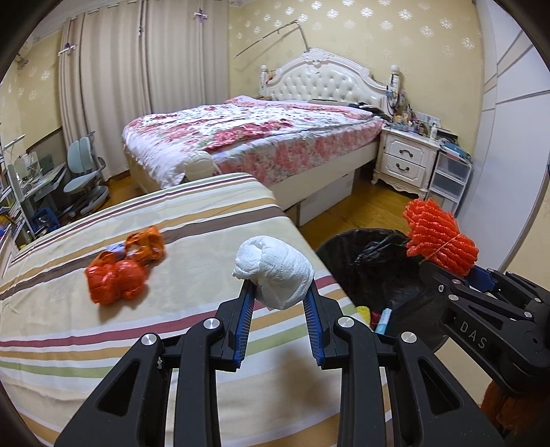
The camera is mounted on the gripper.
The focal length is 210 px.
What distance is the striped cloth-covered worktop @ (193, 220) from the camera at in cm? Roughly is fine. About 30 cm.
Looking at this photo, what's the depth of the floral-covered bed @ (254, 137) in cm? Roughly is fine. About 74 cm.
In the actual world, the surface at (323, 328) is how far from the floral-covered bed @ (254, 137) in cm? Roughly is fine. About 78 cm.
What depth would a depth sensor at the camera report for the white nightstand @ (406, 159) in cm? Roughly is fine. About 145 cm.
